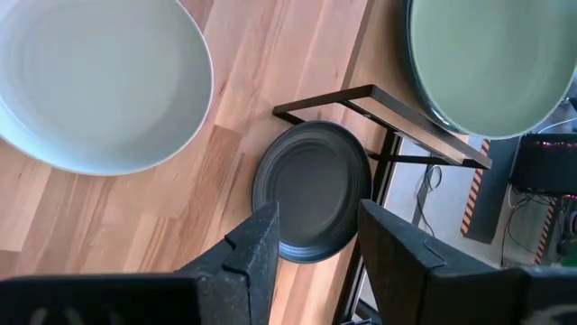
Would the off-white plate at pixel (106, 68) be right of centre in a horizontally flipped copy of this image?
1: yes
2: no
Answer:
1
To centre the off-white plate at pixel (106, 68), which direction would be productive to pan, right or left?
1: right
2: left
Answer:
2
